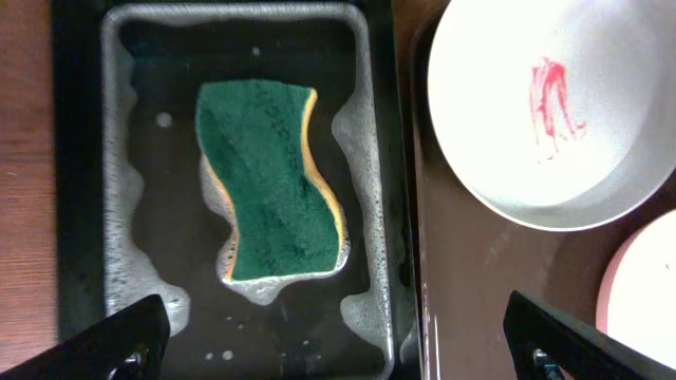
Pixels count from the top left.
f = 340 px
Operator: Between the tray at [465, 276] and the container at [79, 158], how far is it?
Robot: 0.259 m
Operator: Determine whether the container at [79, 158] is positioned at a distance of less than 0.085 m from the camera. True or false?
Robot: false
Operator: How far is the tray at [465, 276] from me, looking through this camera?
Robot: 0.232 m
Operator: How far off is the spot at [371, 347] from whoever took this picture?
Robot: 0.219 m
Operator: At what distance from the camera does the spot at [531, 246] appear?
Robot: 0.238 m
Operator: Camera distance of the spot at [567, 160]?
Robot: 0.244 m
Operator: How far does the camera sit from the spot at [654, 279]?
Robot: 0.245 m
